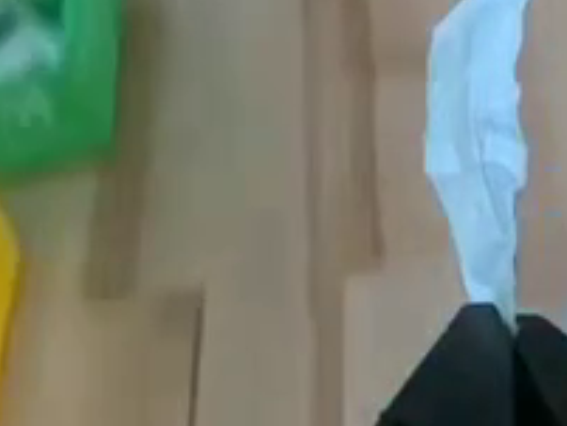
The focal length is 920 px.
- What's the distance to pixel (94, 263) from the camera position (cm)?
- 31 centimetres
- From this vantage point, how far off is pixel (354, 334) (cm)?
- 27 centimetres
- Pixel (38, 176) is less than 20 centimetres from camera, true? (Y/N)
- N
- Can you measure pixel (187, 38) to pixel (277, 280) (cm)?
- 11 centimetres
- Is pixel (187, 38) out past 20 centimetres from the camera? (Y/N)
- Y
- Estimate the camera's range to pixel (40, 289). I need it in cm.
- 31 centimetres
